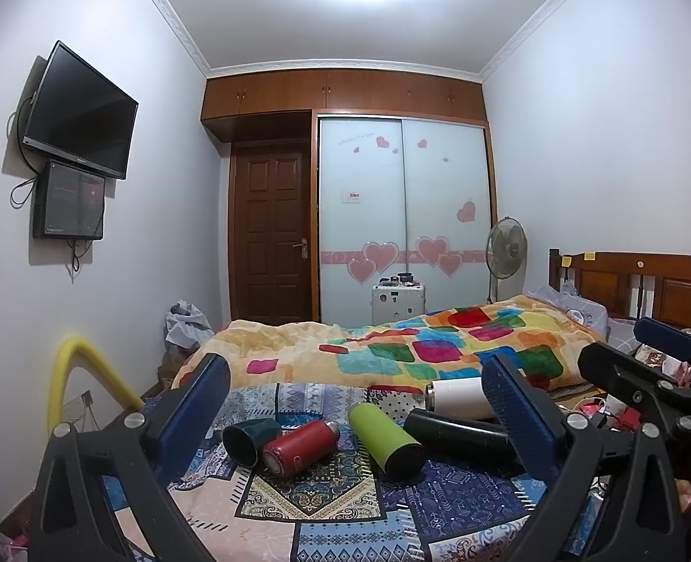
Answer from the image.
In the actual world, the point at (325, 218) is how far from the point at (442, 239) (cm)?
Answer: About 95.7 cm.
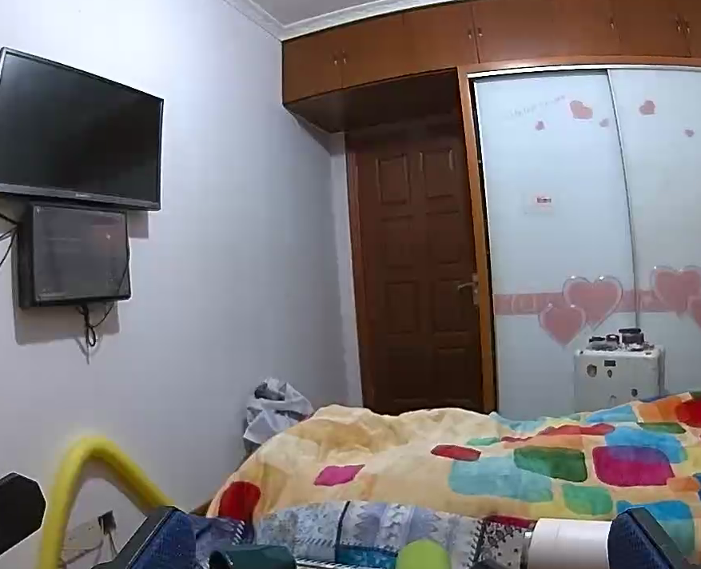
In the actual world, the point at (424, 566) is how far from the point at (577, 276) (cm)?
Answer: About 199.6 cm.
